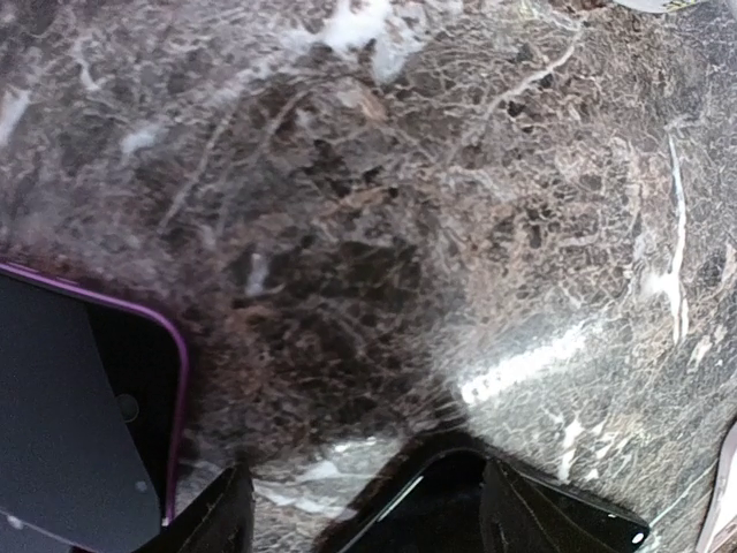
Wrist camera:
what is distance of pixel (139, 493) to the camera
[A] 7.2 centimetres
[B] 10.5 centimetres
[A]
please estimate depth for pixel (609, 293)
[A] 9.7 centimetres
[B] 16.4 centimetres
[A]
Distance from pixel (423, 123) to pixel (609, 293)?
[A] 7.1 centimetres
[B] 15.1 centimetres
[A]
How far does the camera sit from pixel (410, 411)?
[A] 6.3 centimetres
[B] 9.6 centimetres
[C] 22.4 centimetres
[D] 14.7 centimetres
[B]
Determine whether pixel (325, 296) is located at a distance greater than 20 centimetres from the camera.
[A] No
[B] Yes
[A]
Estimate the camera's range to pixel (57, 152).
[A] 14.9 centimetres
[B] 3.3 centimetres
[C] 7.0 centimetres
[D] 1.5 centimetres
[C]
